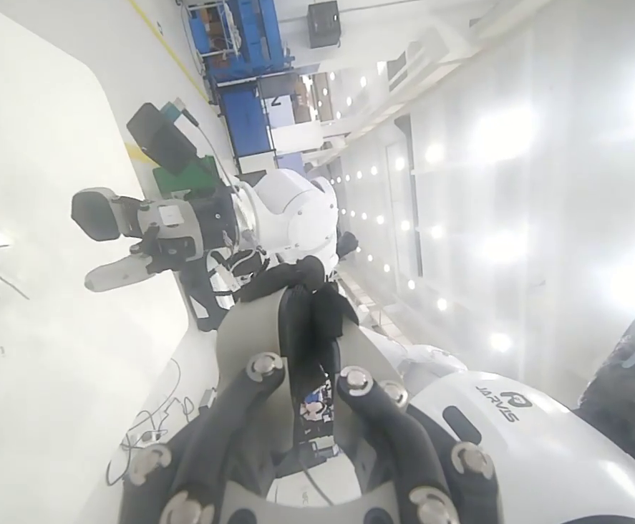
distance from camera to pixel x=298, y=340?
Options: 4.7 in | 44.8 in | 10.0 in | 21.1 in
4.7 in
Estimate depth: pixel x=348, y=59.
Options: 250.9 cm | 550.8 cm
550.8 cm
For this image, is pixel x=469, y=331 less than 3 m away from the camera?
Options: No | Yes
No
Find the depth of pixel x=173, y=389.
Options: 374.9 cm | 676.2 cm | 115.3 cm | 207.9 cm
207.9 cm
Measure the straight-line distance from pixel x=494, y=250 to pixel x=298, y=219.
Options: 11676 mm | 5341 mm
5341 mm
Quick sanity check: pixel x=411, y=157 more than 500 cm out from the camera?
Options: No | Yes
Yes
